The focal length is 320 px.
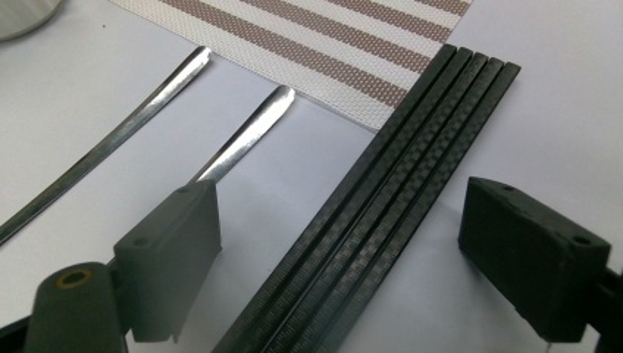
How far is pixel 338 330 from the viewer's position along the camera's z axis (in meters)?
0.088

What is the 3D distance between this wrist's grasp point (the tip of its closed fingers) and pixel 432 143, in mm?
39

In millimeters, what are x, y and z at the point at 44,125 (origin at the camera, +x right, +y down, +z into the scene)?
(-114, -21, 135)

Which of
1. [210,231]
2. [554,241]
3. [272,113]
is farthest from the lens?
[272,113]

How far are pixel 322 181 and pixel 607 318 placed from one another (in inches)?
3.11

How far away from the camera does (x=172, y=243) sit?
64mm

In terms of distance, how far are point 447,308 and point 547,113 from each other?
87mm

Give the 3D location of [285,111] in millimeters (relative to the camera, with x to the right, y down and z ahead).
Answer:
(-10, -26, 130)

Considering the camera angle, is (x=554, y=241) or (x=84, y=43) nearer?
(x=554, y=241)

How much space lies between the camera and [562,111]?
0.123 m

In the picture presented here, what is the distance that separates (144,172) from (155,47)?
0.072 m

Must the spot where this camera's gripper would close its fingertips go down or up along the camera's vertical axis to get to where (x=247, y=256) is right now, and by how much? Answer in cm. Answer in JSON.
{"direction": "down", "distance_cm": 1.9}

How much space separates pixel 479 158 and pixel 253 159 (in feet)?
0.272

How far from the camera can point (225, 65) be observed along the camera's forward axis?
0.146 meters

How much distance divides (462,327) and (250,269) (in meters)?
0.064

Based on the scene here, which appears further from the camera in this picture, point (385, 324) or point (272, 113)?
point (272, 113)

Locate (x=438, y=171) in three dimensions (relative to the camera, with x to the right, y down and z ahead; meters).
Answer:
(0.044, -0.001, 0.109)

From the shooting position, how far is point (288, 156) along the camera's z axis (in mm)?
120

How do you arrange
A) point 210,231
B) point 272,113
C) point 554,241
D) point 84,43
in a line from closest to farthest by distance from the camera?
point 554,241 < point 210,231 < point 272,113 < point 84,43

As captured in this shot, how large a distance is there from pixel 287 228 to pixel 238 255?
0.018 meters

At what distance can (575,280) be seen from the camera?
0.057 metres

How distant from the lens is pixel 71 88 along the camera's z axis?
0.146 metres

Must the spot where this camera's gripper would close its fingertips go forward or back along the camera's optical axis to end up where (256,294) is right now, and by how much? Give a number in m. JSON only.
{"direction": "back", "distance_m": 0.019}

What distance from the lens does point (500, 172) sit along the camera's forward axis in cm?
11.2

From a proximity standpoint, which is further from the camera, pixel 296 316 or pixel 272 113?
pixel 272 113

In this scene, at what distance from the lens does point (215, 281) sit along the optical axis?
0.326 ft

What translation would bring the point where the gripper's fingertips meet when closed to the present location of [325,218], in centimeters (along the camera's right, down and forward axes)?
(-0.4, 0.7, -0.9)
